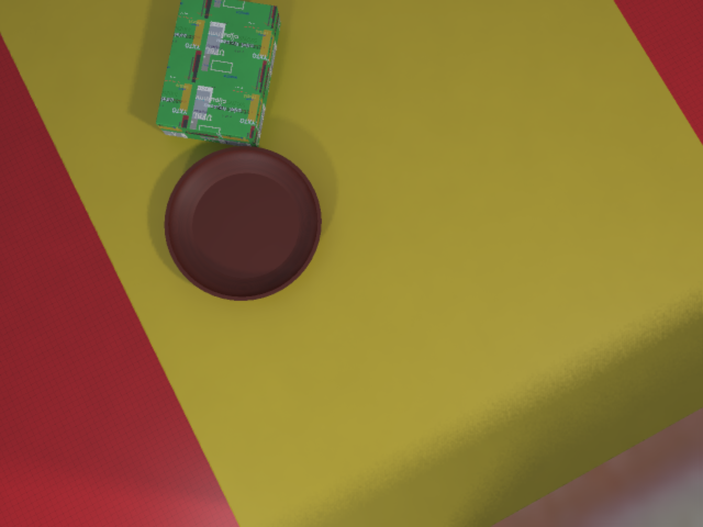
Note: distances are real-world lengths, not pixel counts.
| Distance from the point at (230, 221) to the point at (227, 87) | 0.16 m |
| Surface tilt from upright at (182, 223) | 58° |
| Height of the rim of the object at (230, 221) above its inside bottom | 0.02 m |
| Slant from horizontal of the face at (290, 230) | 0° |
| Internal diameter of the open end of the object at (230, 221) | 0.18 m |
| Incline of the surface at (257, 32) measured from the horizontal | 0° |
